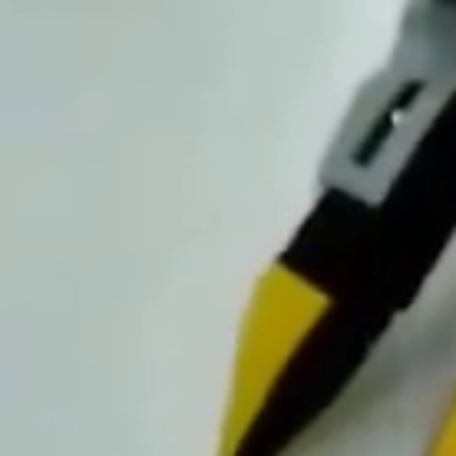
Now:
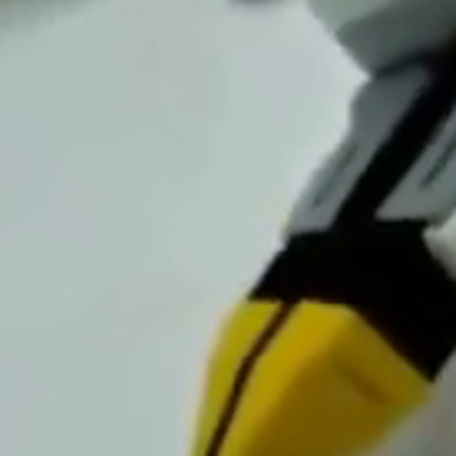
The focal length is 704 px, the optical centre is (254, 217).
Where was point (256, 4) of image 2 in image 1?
out of view
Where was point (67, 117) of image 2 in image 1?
[71, 41]
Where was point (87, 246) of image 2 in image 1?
[101, 176]
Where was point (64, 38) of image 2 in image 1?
out of view
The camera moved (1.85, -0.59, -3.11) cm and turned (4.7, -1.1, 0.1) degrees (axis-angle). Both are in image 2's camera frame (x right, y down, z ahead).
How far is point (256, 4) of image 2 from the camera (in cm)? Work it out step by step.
Same point in image 1: out of view, so can't triangulate
Estimated depth ≈ 60.8 cm
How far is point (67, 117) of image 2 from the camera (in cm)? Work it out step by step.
Same point in image 1: (71, 41)
Lens distortion: too large to triangulate
Estimated depth ≈ 42.1 cm
